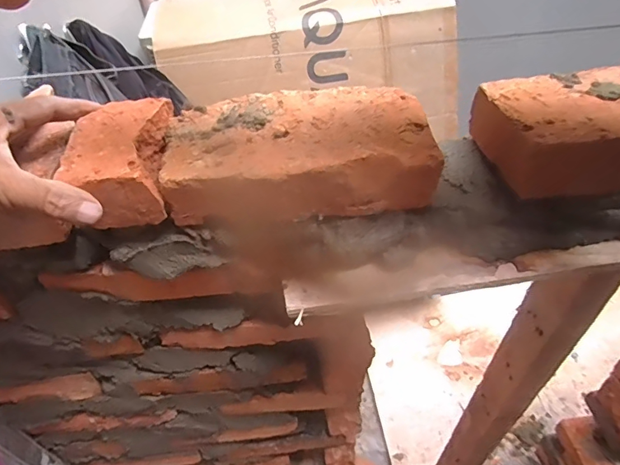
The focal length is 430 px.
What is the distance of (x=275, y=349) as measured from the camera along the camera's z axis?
18.07 inches

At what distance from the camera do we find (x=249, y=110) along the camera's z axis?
0.327 metres

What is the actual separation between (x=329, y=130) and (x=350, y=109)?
0.029 m

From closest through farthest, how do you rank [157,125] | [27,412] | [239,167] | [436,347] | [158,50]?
[239,167] < [157,125] < [27,412] < [158,50] < [436,347]

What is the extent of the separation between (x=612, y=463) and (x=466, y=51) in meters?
0.907

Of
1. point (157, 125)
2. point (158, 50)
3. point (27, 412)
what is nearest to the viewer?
point (157, 125)

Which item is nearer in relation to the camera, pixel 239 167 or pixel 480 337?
pixel 239 167

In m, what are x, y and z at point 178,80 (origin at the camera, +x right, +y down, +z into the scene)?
(-0.323, -0.375, 1.005)

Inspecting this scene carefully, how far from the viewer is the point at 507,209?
344mm

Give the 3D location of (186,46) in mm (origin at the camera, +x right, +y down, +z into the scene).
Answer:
(-297, -447, 972)

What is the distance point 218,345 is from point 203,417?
16.4 centimetres

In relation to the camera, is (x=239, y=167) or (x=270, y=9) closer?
(x=239, y=167)

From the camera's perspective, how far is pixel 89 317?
0.381m

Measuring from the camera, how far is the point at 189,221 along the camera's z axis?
31.4cm

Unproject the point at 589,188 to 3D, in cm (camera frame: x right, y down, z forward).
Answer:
(20.1, -3.4, 32.8)

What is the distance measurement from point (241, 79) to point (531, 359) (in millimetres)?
842

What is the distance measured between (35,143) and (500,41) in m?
0.980

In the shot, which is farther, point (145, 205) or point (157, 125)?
point (157, 125)

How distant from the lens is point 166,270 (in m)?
0.334

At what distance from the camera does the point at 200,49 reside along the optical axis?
98.3 centimetres

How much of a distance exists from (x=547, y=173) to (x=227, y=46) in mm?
873

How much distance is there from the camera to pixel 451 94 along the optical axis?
3.695ft

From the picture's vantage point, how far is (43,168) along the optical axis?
0.296m
